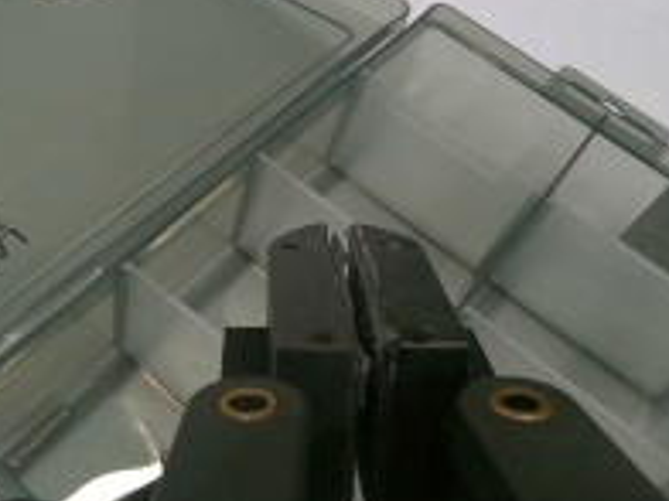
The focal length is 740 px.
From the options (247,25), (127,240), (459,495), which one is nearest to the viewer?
(459,495)

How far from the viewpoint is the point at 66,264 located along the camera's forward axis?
0.204 m

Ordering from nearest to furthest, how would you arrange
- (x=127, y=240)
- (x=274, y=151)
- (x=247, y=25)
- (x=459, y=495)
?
(x=459, y=495) → (x=127, y=240) → (x=274, y=151) → (x=247, y=25)

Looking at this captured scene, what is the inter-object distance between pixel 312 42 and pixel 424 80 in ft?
0.172

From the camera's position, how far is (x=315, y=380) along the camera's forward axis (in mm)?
81

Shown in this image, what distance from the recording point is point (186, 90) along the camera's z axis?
10.08 inches

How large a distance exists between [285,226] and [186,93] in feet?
0.263

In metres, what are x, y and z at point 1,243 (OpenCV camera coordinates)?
(-0.095, -0.002, 0.203)

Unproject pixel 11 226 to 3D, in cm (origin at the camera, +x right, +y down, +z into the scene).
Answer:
(-9.4, -0.7, 20.7)

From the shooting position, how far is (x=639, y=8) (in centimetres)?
36.1

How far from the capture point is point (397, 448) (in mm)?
84

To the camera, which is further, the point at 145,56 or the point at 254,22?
the point at 254,22

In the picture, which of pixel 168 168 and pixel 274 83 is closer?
pixel 168 168

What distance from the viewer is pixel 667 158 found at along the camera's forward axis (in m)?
0.239

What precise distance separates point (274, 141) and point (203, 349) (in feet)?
0.210

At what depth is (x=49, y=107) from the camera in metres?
0.236

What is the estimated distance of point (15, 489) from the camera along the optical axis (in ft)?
0.524

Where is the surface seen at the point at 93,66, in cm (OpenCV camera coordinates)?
(-8.3, -6.4, 25.1)

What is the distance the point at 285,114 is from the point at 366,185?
4.8 cm

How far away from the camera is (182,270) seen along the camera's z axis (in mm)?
211

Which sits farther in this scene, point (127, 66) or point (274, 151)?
point (127, 66)

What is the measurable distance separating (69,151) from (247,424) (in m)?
0.181

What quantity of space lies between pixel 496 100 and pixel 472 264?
2.21 inches
